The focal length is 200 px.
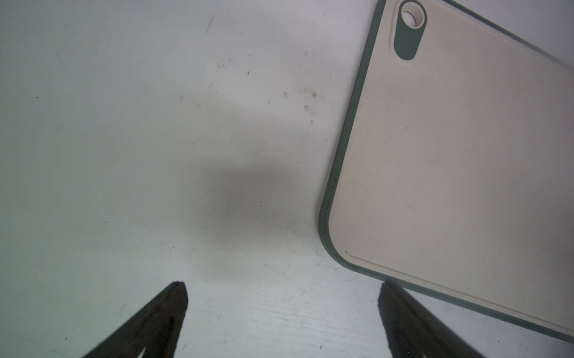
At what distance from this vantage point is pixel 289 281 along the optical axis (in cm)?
16.6

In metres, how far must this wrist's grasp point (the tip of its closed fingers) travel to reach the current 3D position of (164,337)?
0.05

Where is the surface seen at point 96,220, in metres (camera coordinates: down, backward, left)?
(0.030, -0.148, 0.139)

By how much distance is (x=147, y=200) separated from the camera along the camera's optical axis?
0.508ft

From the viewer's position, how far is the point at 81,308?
14.1 cm

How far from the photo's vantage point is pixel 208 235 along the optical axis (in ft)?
0.52

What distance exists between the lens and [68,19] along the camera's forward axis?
0.521 ft

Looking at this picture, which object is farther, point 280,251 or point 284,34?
point 284,34

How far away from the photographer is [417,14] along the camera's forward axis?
8.32 inches

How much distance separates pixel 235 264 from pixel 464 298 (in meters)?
0.21

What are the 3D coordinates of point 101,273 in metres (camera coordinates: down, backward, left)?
(0.066, -0.145, 0.133)

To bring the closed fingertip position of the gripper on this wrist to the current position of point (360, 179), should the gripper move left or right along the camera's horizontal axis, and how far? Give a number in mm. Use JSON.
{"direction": "right", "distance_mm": 68}

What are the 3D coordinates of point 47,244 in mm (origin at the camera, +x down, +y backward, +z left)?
(45, -141, 168)

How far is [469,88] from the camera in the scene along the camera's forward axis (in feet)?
0.69

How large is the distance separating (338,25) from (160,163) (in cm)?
20.3

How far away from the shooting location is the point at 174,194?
0.520 ft

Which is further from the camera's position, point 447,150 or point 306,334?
point 447,150

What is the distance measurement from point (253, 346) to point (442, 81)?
0.29 metres

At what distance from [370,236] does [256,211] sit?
4.01 inches

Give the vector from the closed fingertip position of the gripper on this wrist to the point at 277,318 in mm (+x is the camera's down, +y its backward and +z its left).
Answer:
(57, -66, 6)

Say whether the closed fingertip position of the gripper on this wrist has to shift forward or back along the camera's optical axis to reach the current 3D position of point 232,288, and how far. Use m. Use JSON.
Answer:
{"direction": "forward", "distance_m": 0.063}

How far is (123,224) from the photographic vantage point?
150 millimetres

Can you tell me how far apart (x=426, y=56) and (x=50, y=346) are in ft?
1.26

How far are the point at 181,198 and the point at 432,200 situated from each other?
0.734 feet
